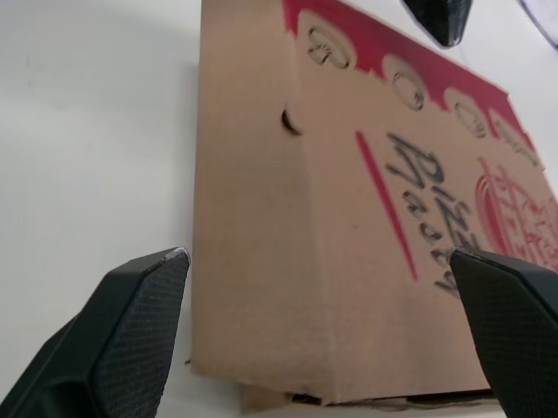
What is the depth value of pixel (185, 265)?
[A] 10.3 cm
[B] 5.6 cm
A
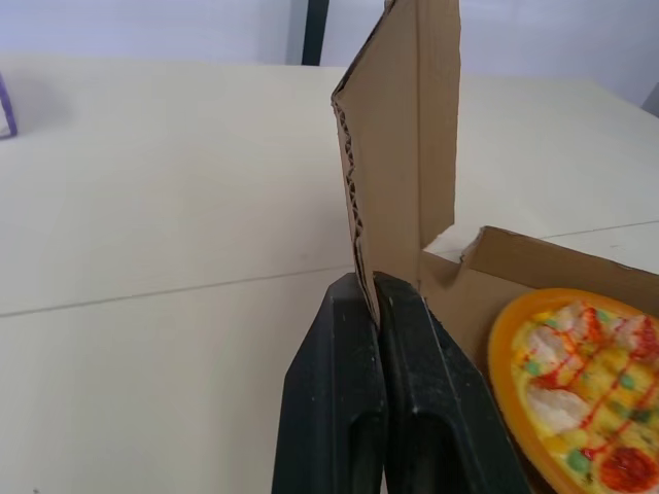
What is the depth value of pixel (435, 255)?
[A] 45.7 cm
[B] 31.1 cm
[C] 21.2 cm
B
